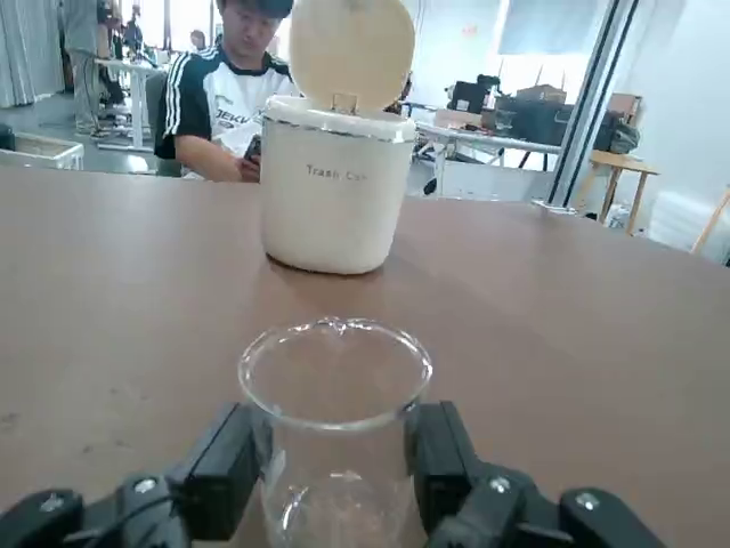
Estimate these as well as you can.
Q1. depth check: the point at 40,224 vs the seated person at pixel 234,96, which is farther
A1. The seated person at pixel 234,96

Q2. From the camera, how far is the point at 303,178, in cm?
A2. 35.2 cm

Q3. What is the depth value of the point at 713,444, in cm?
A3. 25.9 cm

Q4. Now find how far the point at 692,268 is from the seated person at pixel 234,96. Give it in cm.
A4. 118.3 cm

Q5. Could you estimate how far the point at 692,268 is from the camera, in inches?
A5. 23.5 in

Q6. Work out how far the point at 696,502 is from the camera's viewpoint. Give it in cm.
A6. 21.6 cm

